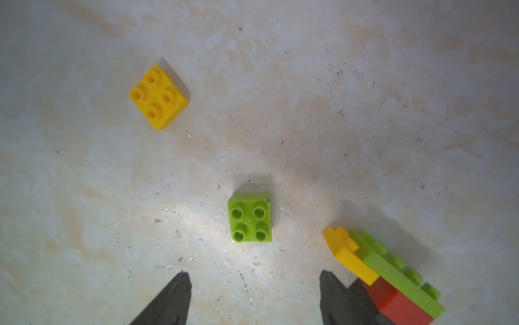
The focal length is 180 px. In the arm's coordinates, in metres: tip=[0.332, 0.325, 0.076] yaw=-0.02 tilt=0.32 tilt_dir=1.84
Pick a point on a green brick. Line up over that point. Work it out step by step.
Green brick: pixel (247, 205)
Going straight down, the gripper lands at: (262, 236)
Gap right in the picture ≈ -0.011 m
Gap up in the picture ≈ 0.021 m
Picture right, in the arm's axes = (cos(yaw), sin(yaw)) = (cos(-0.02), sin(-0.02)) = (1.000, -0.020)
Picture up, in the arm's axes = (-sin(yaw), cos(yaw)) = (0.020, 1.000)
Move = gap right · picture right + gap up · picture up = -0.011 · (1.000, -0.020) + 0.021 · (0.020, 1.000) = (-0.011, 0.021) m
New position = tip + move = (0.332, 0.325) + (-0.011, 0.021) = (0.321, 0.346) m
Distance to move = √((-0.011)² + 0.021²) = 0.024 m
Lined up before moving (within 0.02 m)? 0.024 ≥ 0.02, so no
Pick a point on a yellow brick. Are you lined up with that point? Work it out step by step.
Yellow brick: pixel (155, 95)
Going straight down, the gripper lands at: (262, 236)
Gap right in the picture ≈ -0.082 m
Gap up in the picture ≈ 0.096 m
Picture right, in the arm's axes = (cos(yaw), sin(yaw)) = (cos(-0.02), sin(-0.02)) = (1.000, -0.020)
Picture up, in the arm's axes = (-sin(yaw), cos(yaw)) = (0.020, 1.000)
Move = gap right · picture right + gap up · picture up = -0.082 · (1.000, -0.020) + 0.096 · (0.020, 1.000) = (-0.080, 0.098) m
New position = tip + move = (0.332, 0.325) + (-0.080, 0.098) = (0.252, 0.423) m
Distance to move = √((-0.080)² + 0.098²) = 0.127 m
Lined up (within 0.02 m)? 0.127 ≥ 0.02, so no
